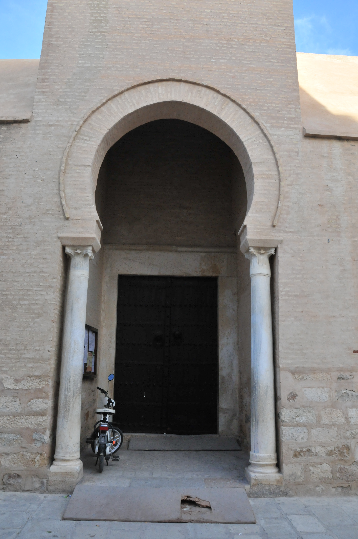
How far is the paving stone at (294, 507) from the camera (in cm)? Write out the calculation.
Endpoints: (275, 498), (309, 512)
Physical span ≈ 38.0 cm
Span in pixels = √((309 − 275)² + (512 − 498)²) = 37 px
Focal length ≈ 430 px
Distance from the camera = focal length × physical span ÷ span in pixels = 430 × 38.0 ÷ 37 = 441.6 cm
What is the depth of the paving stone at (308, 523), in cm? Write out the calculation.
Endpoints: (287, 516), (325, 531)
Physical span ≈ 38.3 cm
Span in pixels = √((325 − 287)² + (531 − 516)²) = 41 px
Distance from the camera = focal length × physical span ÷ span in pixels = 430 × 38.3 ÷ 41 = 401.7 cm
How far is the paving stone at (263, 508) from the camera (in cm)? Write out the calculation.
Endpoints: (251, 508), (280, 508)
Physical span ≈ 28.7 cm
Span in pixels = 280 − 251 = 29 px
Distance from the camera = focal length × physical span ÷ span in pixels = 430 × 28.7 ÷ 29 = 425.6 cm
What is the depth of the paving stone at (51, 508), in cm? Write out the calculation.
Endpoints: (32, 517), (69, 498)
Physical span ≈ 40.6 cm
Span in pixels = √((69 − 32)² + (517 − 498)²) = 42 px
Distance from the camera = focal length × physical span ÷ span in pixels = 430 × 40.6 ÷ 42 = 415.7 cm
